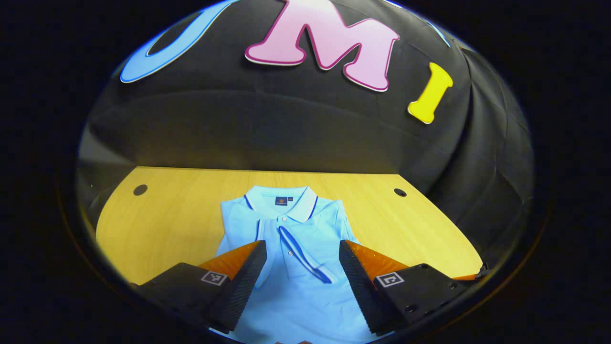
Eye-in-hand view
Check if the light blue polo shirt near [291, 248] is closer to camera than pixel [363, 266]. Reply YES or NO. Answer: NO
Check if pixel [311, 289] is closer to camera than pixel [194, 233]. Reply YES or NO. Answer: YES
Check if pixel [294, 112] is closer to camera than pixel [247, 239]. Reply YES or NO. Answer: NO
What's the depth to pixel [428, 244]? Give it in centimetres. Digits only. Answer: 24.9
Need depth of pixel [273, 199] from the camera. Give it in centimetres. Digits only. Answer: 33.8
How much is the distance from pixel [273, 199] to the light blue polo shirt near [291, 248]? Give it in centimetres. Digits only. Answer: 14.3
